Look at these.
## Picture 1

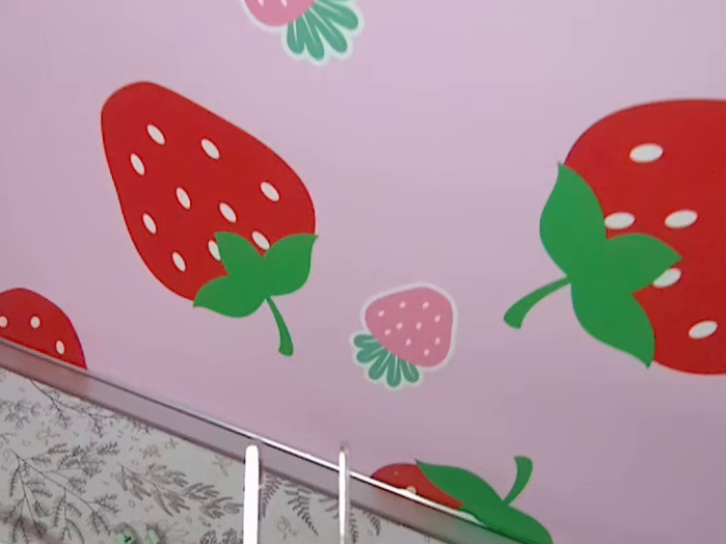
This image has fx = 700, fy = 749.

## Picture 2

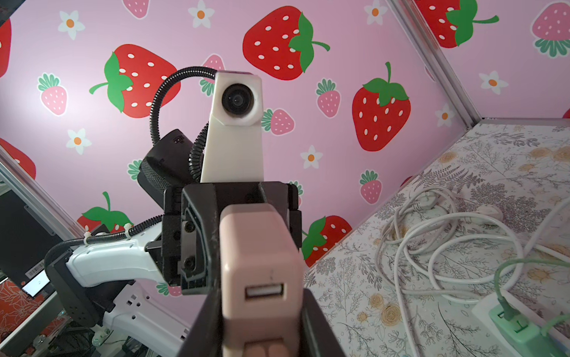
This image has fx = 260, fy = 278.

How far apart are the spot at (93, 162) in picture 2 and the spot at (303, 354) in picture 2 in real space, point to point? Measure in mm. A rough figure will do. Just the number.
759
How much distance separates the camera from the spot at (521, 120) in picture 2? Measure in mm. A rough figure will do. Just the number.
629
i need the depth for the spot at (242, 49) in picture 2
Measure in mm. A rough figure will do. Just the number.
632
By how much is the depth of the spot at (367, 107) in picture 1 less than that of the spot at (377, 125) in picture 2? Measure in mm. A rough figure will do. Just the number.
306
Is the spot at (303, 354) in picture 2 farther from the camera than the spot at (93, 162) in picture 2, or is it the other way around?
spot at (93, 162) in picture 2
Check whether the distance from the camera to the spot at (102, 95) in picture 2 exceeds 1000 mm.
No
